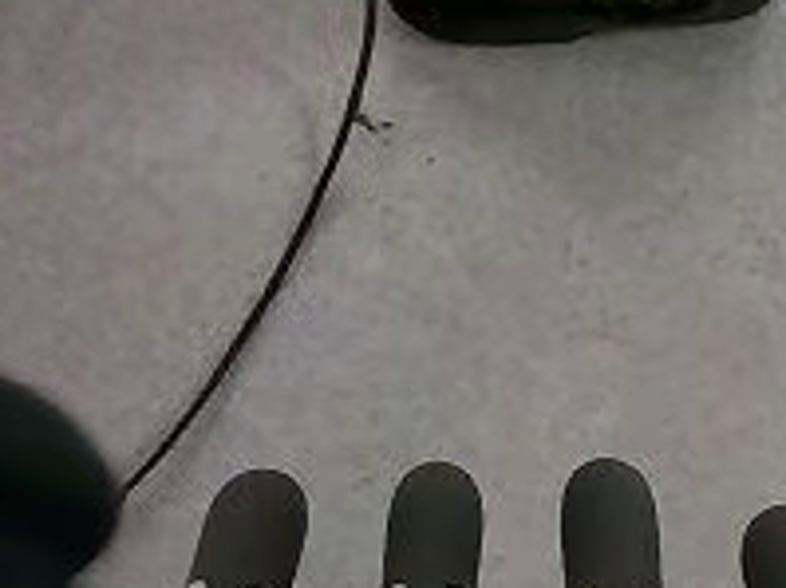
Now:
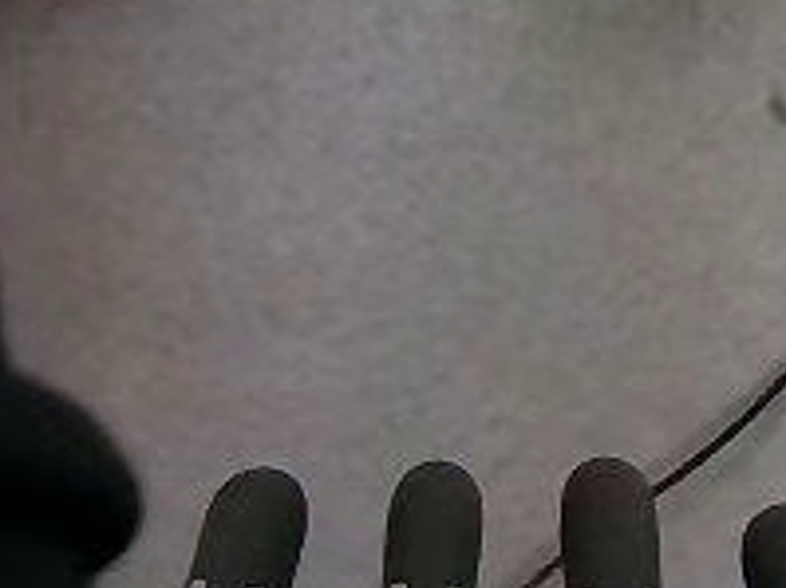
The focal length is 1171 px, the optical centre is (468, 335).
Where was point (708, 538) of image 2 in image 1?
[358, 513]
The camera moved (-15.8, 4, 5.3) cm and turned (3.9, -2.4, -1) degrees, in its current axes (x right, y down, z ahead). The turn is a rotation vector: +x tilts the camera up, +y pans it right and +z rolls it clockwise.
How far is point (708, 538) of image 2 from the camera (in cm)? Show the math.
In image 1: (358, 513)
Lens distortion: small
With the camera's turn undone = (358, 513) rotated by (-3.9, 2.4, 1) degrees = (402, 593)
Shift in x = 402 - 708 = -306 px
Pixels from centre = 402 - 468 = -66 px
Depth = (focal length * move right - pixels from centre * move ahead) / shift = (1171 * (-15.8) - (-66) * 5.3) / (-306) = (-18501.8 - (-349.8)) / (-306) = -18152 / (-306) = 59.3 cm
